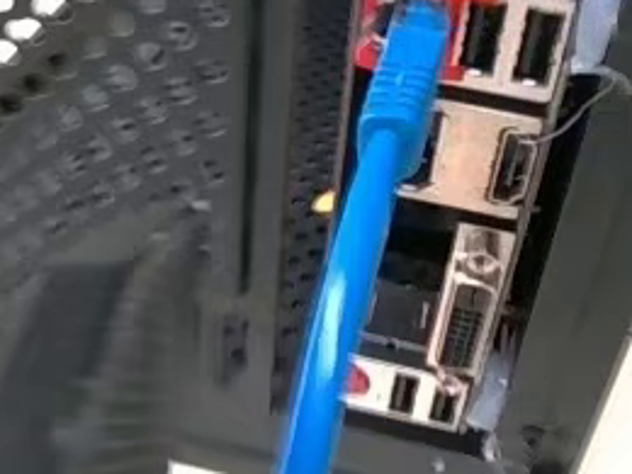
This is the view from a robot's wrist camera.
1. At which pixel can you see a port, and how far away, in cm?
[395, 13], 14 centimeters
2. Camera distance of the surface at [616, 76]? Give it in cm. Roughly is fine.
The surface at [616, 76] sits about 14 centimeters away.
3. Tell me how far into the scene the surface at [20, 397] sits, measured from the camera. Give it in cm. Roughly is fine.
Around 7 centimeters.
